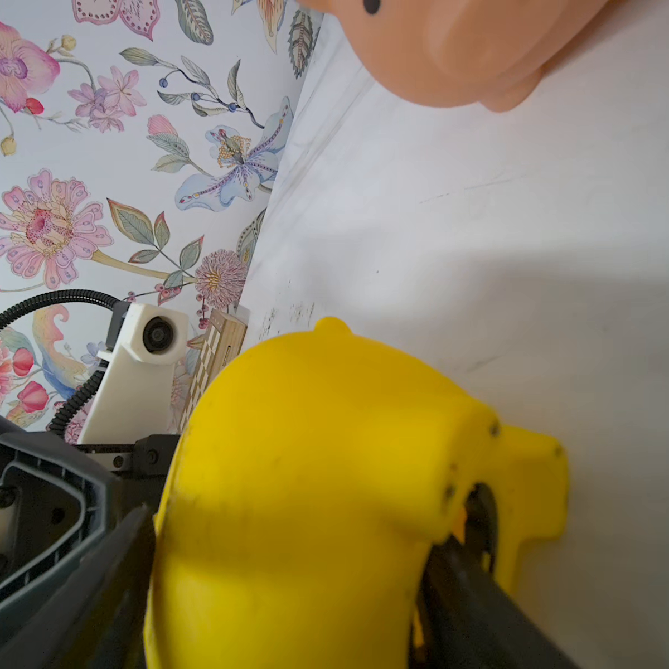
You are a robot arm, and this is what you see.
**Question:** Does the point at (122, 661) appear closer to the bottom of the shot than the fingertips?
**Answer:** yes

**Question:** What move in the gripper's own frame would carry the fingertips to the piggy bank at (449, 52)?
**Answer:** 53 mm right, 106 mm up and 78 mm forward

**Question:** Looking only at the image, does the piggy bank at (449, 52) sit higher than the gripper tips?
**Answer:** yes

